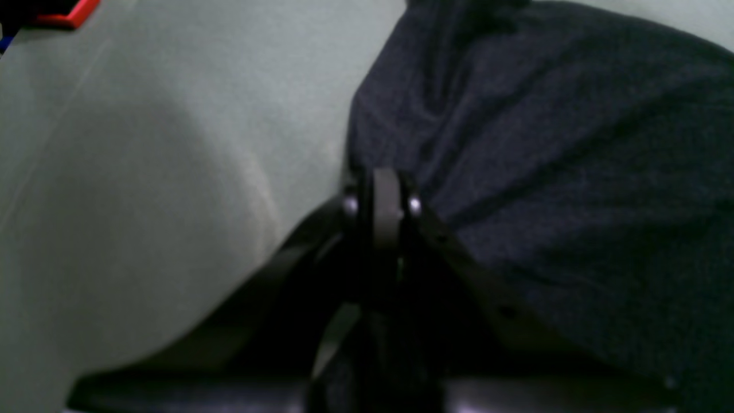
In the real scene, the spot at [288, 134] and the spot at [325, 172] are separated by 3.1 centimeters, point to point.
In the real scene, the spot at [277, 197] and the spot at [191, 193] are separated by 4.3 centimeters, point to point.
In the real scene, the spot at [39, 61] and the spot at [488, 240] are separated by 28.1 centimeters, point to point.
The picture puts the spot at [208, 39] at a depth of 18.7 centimeters.
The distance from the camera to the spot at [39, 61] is 18.6 centimeters.
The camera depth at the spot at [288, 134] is 16.2 centimeters.
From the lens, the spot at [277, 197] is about 15.0 centimeters away.
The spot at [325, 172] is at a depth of 15.4 centimeters.
